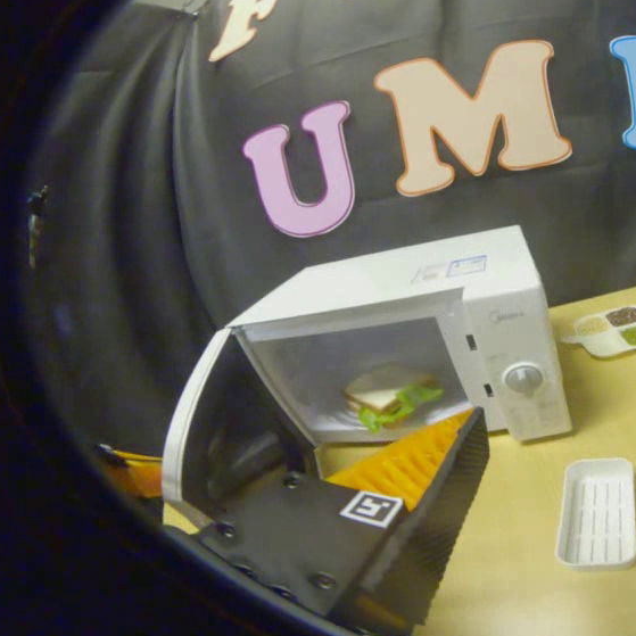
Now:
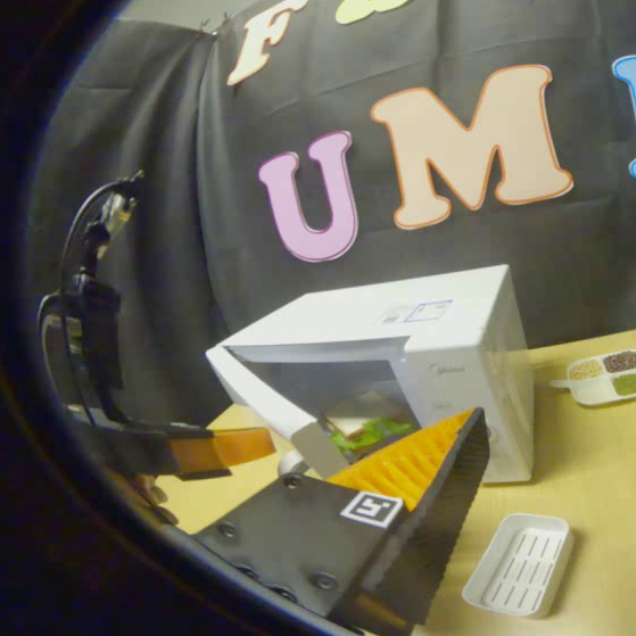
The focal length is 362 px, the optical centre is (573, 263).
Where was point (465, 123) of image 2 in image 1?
[470, 92]
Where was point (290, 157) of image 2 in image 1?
[280, 130]
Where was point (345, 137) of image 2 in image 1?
[343, 106]
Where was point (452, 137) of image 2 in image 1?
[457, 105]
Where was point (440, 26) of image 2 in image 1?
[444, 1]
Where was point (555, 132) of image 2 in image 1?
[556, 103]
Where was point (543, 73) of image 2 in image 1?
[546, 48]
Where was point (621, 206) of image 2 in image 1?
[614, 172]
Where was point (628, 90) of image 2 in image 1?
[623, 67]
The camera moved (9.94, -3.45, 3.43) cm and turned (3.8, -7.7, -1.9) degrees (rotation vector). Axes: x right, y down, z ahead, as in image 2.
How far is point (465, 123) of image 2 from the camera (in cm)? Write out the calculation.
Same point in image 1: (470, 92)
Lens distortion: too large to triangulate
Depth by eye ~ 61.7 cm
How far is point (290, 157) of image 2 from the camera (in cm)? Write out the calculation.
Same point in image 1: (280, 130)
Lens distortion: too large to triangulate
Depth by eye ~ 60.5 cm
